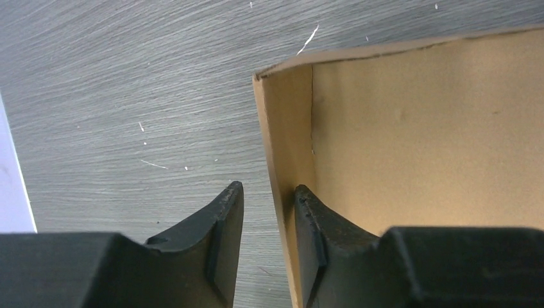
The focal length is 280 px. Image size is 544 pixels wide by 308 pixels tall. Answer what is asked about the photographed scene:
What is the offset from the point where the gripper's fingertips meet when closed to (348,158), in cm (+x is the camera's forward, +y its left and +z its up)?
(4.9, -5.8, 1.6)

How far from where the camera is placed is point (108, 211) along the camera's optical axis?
0.326 m

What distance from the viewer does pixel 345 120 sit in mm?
194

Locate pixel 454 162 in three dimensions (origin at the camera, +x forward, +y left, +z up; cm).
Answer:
(17.5, -11.7, -0.4)

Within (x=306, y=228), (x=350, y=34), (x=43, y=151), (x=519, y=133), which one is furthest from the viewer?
(x=43, y=151)

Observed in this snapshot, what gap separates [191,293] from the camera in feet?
0.197

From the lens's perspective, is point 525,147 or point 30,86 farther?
point 30,86

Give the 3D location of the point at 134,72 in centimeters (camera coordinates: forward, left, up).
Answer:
(27.4, 13.7, 8.3)

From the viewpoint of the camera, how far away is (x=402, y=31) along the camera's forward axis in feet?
0.589

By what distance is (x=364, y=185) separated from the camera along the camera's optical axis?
199 millimetres

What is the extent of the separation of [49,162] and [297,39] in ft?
1.168

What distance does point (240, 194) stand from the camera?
0.138 m

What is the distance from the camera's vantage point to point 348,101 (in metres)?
0.190

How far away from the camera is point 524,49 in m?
0.153

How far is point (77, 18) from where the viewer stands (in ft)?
0.962

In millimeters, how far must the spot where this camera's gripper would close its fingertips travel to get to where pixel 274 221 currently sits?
100

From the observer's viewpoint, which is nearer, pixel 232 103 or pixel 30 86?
pixel 232 103

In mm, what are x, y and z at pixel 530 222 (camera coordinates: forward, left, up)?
(167, -158, -41)

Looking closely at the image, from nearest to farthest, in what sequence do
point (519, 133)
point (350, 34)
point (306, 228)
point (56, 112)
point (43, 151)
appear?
point (306, 228)
point (519, 133)
point (350, 34)
point (56, 112)
point (43, 151)

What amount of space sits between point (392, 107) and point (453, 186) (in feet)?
0.211

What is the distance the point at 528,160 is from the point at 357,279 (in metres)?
0.176

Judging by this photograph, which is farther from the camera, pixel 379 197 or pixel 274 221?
pixel 274 221

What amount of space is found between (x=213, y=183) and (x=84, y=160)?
0.183 meters

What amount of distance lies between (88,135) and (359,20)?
0.309 metres

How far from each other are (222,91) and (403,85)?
14.2 centimetres

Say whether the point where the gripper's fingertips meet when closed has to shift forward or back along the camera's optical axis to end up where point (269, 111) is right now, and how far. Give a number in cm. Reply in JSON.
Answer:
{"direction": "back", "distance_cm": 2.1}

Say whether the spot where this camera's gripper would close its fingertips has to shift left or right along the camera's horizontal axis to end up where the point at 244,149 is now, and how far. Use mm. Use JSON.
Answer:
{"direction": "left", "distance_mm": 21}
